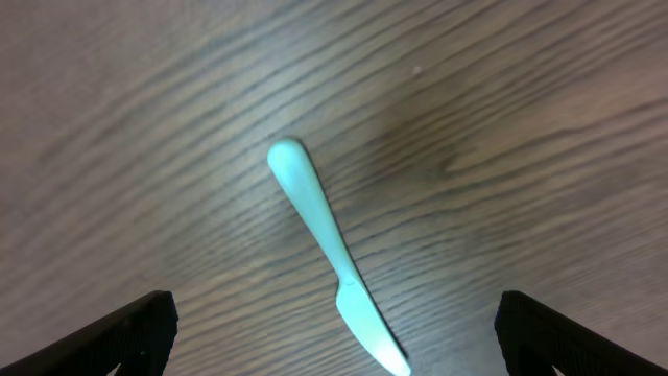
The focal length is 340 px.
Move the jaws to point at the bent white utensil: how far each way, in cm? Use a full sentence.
Aiming the tool tip at the bent white utensil without moving forward requires 2.4 centimetres to the left and 0.1 centimetres up.

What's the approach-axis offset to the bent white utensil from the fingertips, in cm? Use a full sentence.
Projected onto the approach axis, the distance from the fingertips to the bent white utensil comes to 10.9 centimetres.

